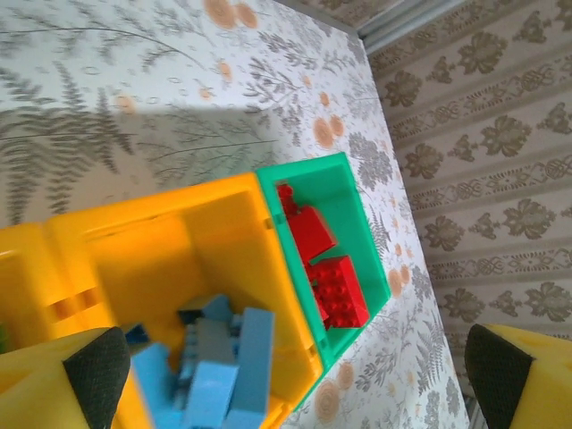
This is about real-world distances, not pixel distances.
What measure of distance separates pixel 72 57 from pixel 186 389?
0.22 meters

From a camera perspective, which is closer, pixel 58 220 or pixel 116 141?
pixel 58 220

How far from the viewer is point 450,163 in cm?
61.8

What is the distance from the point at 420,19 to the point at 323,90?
10.95 inches

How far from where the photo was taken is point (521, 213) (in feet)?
1.83

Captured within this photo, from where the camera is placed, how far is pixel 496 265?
23.49 inches

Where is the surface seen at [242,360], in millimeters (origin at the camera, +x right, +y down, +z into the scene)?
(-26, 81, 193)

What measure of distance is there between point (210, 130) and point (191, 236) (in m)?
0.10

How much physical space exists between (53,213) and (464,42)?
633mm

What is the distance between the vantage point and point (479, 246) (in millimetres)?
610

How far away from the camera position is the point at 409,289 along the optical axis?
539 millimetres

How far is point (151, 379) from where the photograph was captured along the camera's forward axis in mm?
166

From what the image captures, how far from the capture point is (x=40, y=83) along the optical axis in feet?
0.69

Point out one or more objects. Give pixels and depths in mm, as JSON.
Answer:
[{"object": "blue legos", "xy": [232, 357], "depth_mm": 176}]

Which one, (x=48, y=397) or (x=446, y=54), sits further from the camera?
(x=446, y=54)

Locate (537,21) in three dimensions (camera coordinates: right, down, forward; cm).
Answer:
(36.4, -28.5, 50.6)

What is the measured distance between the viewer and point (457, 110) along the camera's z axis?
0.60m

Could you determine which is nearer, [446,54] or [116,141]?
[116,141]
